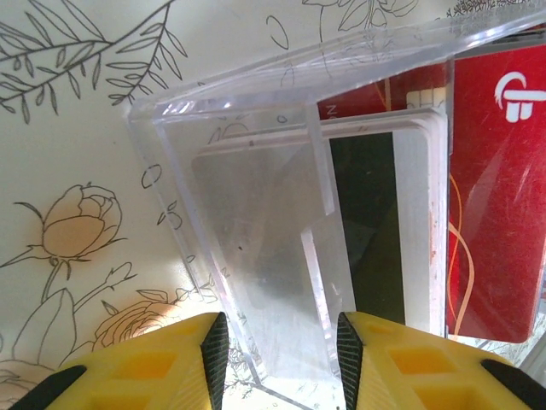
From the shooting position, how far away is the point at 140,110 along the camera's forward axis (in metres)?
0.081

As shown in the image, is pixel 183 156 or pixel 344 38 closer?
pixel 183 156

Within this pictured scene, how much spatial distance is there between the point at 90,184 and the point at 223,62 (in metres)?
0.047

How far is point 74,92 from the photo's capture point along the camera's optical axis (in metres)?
0.072

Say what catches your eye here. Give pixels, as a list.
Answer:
- clear plastic box (256, 222)

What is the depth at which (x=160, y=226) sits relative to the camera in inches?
3.61

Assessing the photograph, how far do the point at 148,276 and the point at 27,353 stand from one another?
0.032 m

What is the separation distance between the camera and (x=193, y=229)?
98 millimetres

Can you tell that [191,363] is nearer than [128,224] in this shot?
Yes

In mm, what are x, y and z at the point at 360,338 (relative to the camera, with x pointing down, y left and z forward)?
(29, -18, 72)

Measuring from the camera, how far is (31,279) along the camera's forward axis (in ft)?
0.249

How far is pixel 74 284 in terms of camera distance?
0.082 meters

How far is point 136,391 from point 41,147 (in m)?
0.054

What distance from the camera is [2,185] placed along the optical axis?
0.069 metres

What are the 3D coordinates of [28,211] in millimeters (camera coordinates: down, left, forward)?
(1, 54, 72)

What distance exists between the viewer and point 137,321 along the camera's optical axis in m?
0.094

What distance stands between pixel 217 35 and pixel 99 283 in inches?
2.83

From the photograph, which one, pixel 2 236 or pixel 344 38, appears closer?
pixel 2 236
